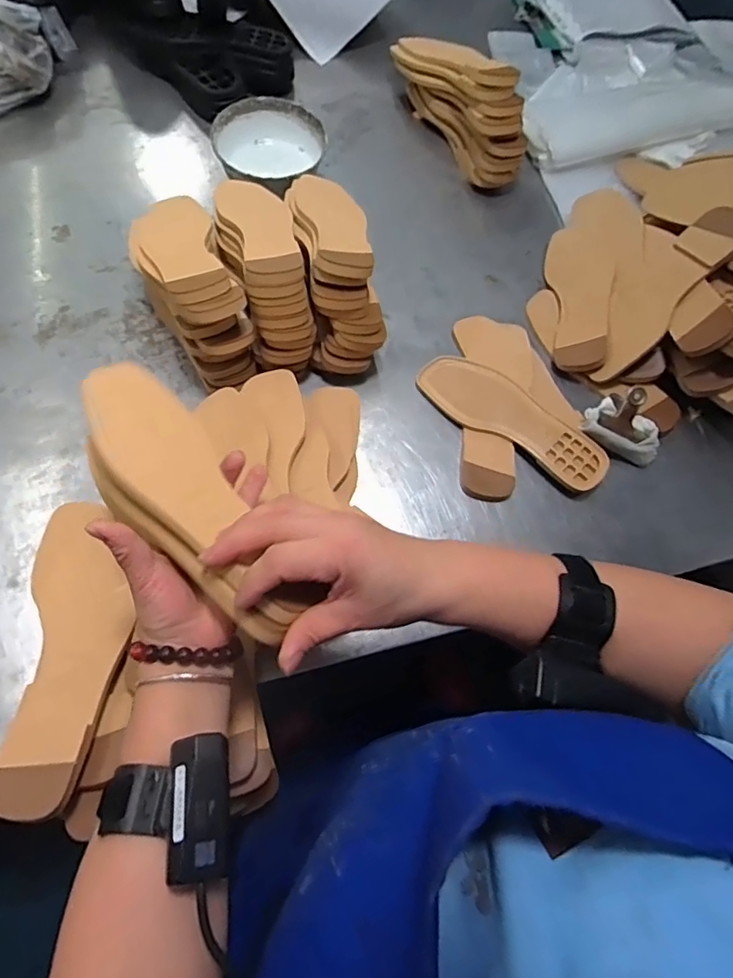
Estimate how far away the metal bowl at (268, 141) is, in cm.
70.5
